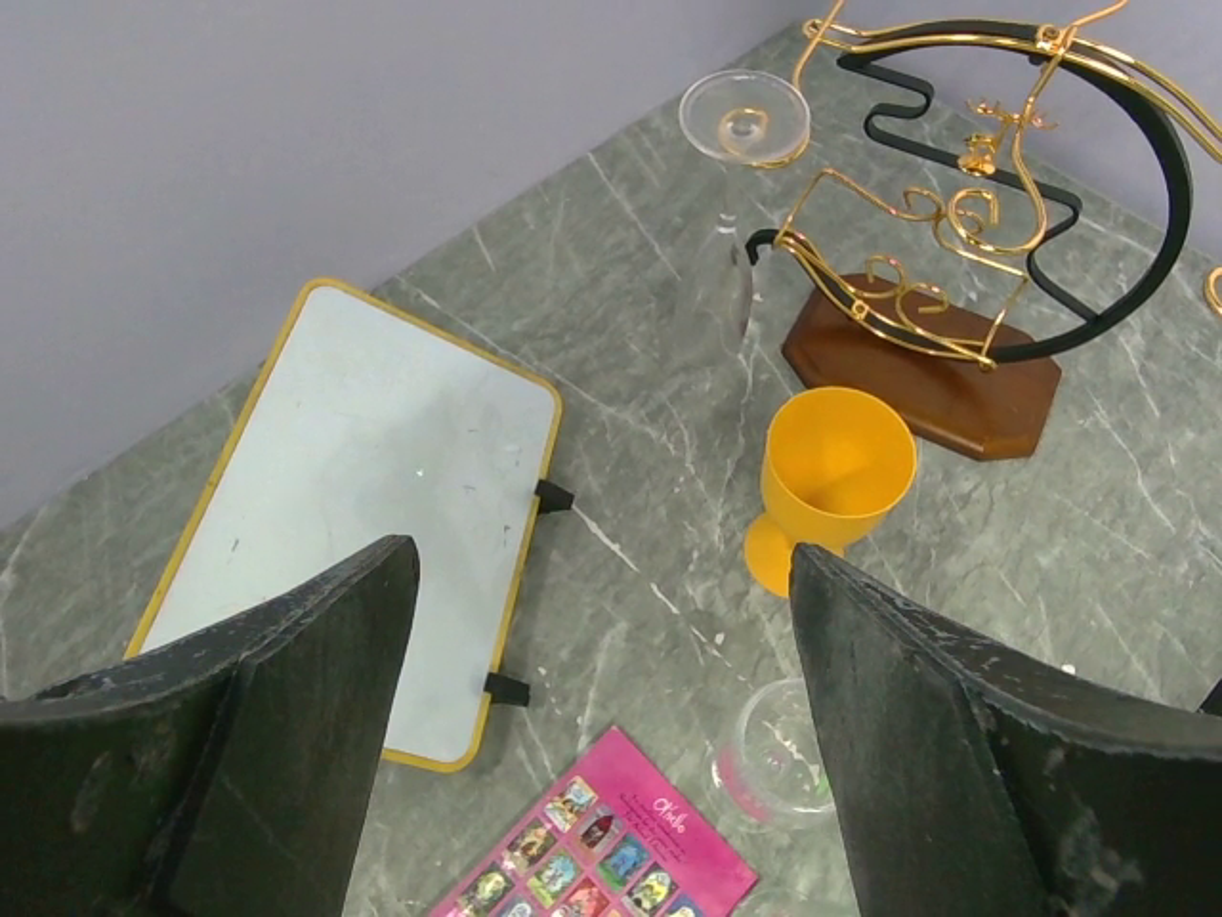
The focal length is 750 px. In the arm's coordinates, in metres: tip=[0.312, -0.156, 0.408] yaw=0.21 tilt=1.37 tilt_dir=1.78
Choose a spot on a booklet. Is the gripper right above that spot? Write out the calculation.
Booklet: pixel (613, 845)
Going straight down, the gripper lands at: (641, 778)
Gap right in the picture ≈ -0.019 m
Gap up in the picture ≈ -0.040 m
Picture right, in the arm's axes = (cos(yaw), sin(yaw)) = (cos(0.21), sin(0.21)) = (0.978, 0.208)
Picture up, in the arm's axes = (-sin(yaw), cos(yaw)) = (-0.208, 0.978)
Move = gap right × picture right + gap up × picture up = -0.019 × (0.978, 0.208) + (-0.040) × (-0.208, 0.978) = (-0.010, -0.043) m
Target = tip + move = (0.312, -0.156) + (-0.010, -0.043) = (0.302, -0.199) m
Distance to move = √((-0.010)² + (-0.043)²) = 0.044 m
Lined up (within 0.02 m)? 0.044 ≥ 0.02, so no
